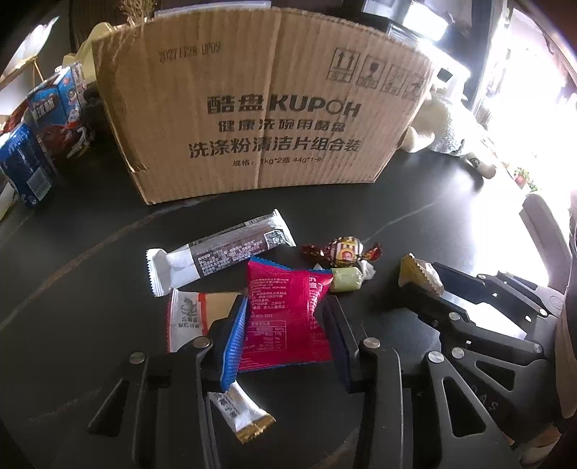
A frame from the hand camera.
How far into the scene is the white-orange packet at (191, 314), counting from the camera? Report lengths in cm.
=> Estimated at 12.6 centimetres.
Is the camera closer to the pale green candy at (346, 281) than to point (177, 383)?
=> No
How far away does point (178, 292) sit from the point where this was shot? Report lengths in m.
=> Looks like 0.135 metres.
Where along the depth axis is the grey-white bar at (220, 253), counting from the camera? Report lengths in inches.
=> 5.6 inches, roughly.
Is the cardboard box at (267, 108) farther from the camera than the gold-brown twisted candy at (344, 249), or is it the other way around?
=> I think the gold-brown twisted candy.
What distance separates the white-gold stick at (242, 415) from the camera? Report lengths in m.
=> It's roughly 0.099 metres from the lens.
